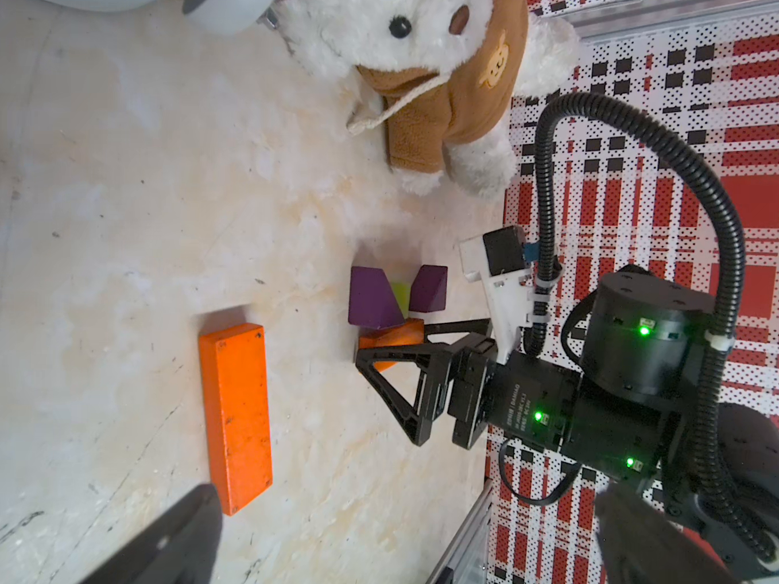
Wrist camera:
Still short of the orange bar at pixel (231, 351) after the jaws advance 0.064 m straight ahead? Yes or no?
yes
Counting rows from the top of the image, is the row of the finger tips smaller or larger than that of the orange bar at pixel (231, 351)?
larger
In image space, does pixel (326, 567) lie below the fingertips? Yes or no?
yes
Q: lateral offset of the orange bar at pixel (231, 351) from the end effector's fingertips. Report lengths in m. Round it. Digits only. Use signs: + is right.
-0.09
